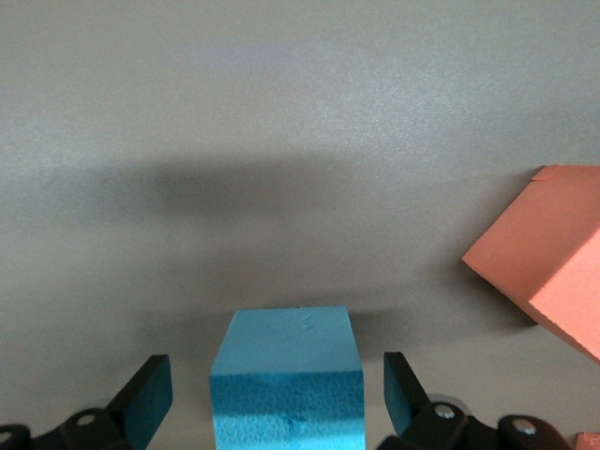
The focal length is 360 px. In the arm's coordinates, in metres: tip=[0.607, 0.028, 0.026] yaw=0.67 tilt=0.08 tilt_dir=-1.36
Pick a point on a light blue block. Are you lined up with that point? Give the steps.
Light blue block: pixel (286, 380)
Spot straight below the gripper: (277, 358)
Gap right in the image: about 0.007 m
Gap up in the image: about 0.010 m (measured parallel to the ground, though from here the point appears below the landing spot)
Image right, in the arm's axes = (cos(yaw), sin(yaw)) = (cos(0.67), sin(0.67)) = (0.784, 0.621)
Image up, in the arm's axes = (-sin(yaw), cos(yaw)) = (-0.621, 0.784)
Move = gap right * image right + gap up * image up = 0.007 * (0.784, 0.621) + 0.010 * (-0.621, 0.784) = (-0.001, 0.012) m
New position = tip + move = (0.607, 0.028) + (-0.001, 0.012) = (0.606, 0.040) m
Distance to move = sqrt((-0.001)^2 + 0.012^2) = 0.012 m
Lined up (within 0.02 m)? 0.012 < 0.02, so yes
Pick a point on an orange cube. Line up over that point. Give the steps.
Orange cube: pixel (548, 282)
Spot straight below the gripper: (277, 358)
Gap right in the image: about 0.100 m
Gap up in the image: about 0.044 m
Image right, in the arm's axes = (cos(yaw), sin(yaw)) = (cos(0.67), sin(0.67)) = (0.784, 0.621)
Image up, in the arm's axes = (-sin(yaw), cos(yaw)) = (-0.621, 0.784)
Move = gap right * image right + gap up * image up = 0.100 * (0.784, 0.621) + 0.044 * (-0.621, 0.784) = (0.051, 0.097) m
New position = tip + move = (0.607, 0.028) + (0.051, 0.097) = (0.658, 0.125) m
Distance to move = sqrt(0.051^2 + 0.097^2) = 0.110 m
Lined up already (within 0.02 m)? 0.110 >= 0.02, so no
